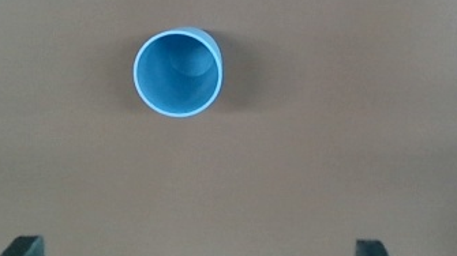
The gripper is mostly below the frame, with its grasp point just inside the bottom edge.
the light blue cup at pixel (179,64) less than 10 in from the end effector fingertips
Reply YES or NO.
NO

